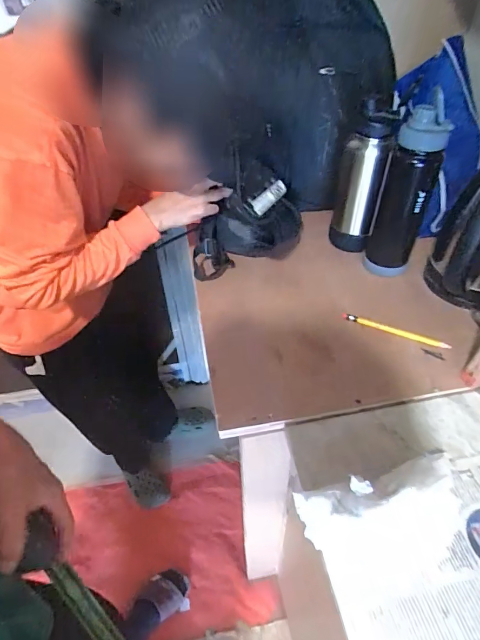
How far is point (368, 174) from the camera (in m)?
0.630
